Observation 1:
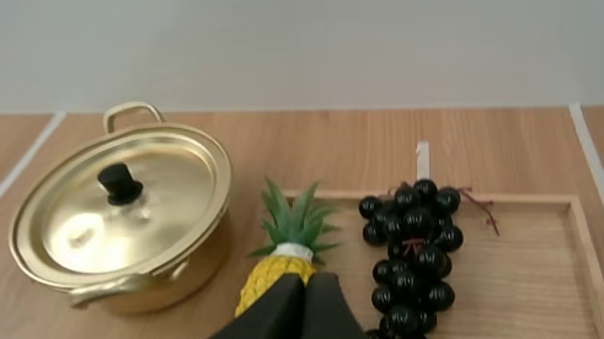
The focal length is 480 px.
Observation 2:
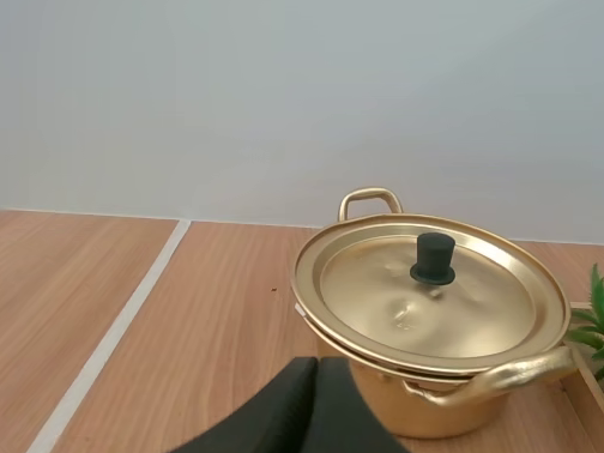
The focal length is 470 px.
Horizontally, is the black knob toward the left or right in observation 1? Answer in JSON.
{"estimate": "left"}
